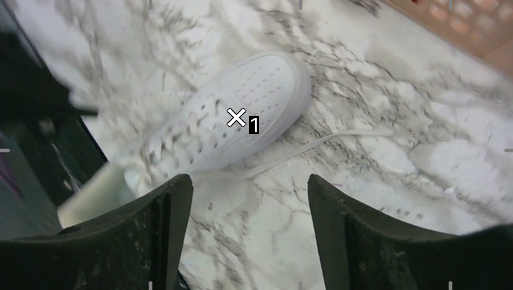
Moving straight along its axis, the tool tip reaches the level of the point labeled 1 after 9.5cm.
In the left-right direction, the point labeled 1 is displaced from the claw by 1.4cm to the left.
